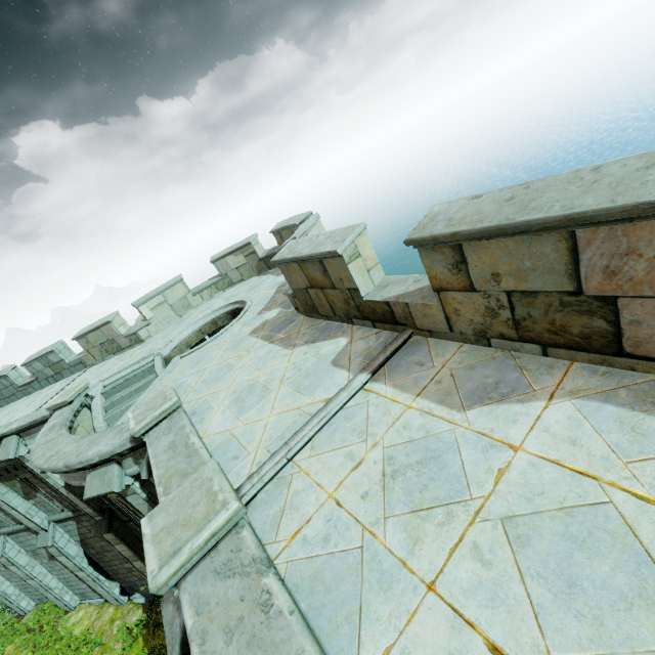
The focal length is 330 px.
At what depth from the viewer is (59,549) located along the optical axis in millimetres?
14148

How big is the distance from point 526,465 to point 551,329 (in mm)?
1291

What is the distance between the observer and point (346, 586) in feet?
7.77

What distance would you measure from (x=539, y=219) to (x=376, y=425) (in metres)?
2.42

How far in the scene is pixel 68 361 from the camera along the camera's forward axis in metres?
14.5

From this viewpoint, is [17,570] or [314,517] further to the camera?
[17,570]

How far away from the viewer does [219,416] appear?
536cm

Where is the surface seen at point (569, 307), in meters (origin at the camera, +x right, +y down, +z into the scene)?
(2.05, -0.17, 2.78)

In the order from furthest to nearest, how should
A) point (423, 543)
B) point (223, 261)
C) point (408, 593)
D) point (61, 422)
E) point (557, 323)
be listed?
point (223, 261) > point (61, 422) > point (557, 323) > point (423, 543) > point (408, 593)

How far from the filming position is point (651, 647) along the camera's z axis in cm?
154

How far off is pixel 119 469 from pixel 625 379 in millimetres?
7726

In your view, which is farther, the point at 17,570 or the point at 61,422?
the point at 17,570

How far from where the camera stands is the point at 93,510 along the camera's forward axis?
1269 cm

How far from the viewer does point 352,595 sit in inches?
90.7

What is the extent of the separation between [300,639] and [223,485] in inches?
60.4

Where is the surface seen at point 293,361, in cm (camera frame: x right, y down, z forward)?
(-60, 60, 576)

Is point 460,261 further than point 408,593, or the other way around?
point 460,261

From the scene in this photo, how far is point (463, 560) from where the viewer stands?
7.13ft

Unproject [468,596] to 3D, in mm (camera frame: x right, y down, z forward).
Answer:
(864, 1649, 2010)

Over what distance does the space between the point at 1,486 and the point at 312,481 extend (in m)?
17.1

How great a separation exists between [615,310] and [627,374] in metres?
0.61

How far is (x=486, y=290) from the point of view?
329 centimetres

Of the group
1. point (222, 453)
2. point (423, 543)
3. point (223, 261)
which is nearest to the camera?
point (423, 543)
